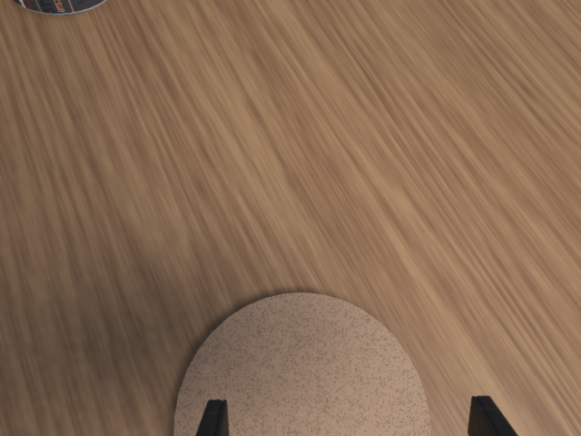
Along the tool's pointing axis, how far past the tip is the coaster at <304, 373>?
~5.3 cm

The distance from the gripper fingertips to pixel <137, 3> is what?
~24.3 cm

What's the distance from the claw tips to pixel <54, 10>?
~24.5 cm

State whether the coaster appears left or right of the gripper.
left

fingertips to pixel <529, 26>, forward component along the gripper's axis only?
~20.4 cm

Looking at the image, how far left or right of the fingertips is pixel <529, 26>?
right 13.2 cm

